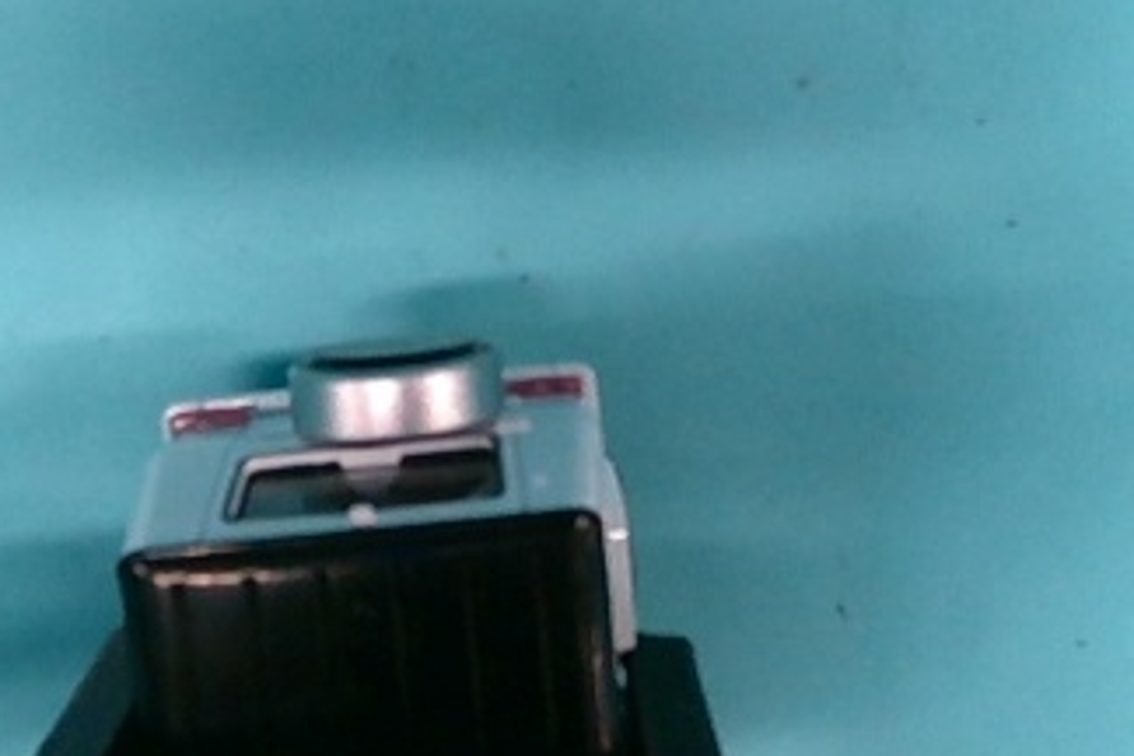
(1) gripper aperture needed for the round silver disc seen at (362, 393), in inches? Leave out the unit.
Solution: 0.4
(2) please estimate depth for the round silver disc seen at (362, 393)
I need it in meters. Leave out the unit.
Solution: 0.147
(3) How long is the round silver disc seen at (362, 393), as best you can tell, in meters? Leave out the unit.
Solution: 0.023
